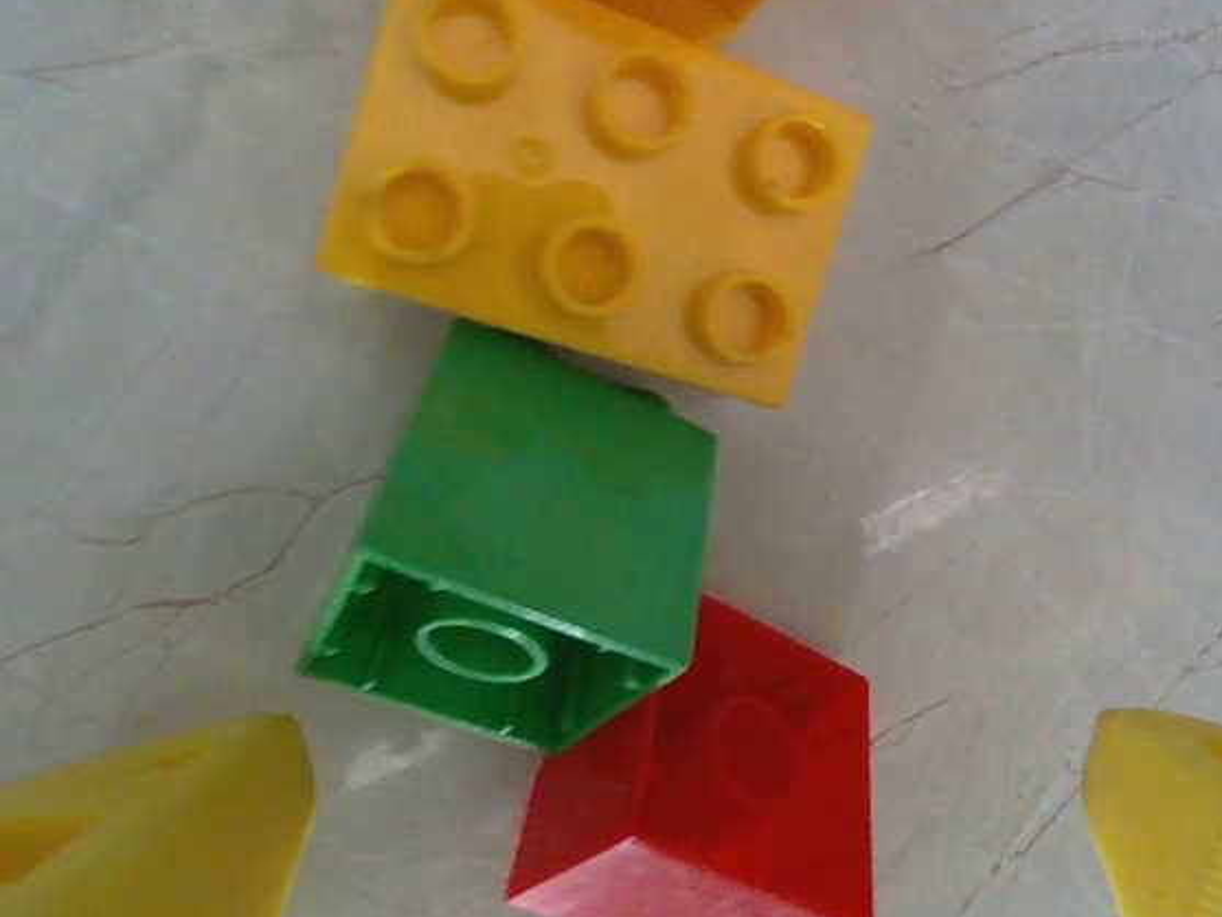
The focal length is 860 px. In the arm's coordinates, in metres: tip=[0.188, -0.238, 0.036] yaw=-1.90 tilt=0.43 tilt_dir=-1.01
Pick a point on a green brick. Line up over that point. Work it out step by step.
Green brick: at (514, 604)
Going straight down, the gripper lands at: (696, 758)
Gap right in the image ≈ -0.019 m
Gap up in the image ≈ 0.023 m
Image right, in the arm's axes = (cos(yaw), sin(yaw)) = (cos(-1.90), sin(-1.90)) = (-0.323, -0.946)
Image up, in the arm's axes = (-sin(yaw), cos(yaw)) = (0.946, -0.323)
Move = gap right × image right + gap up × image up = -0.019 × (-0.323, -0.946) + 0.023 × (0.946, -0.323) = (0.028, 0.011) m
New position = tip + move = (0.188, -0.238) + (0.028, 0.011) = (0.216, -0.227) m
Distance to move = √(0.028² + 0.011²) = 0.030 m
Lined up before moving (within 0.02 m)? 0.030 ≥ 0.02, so no
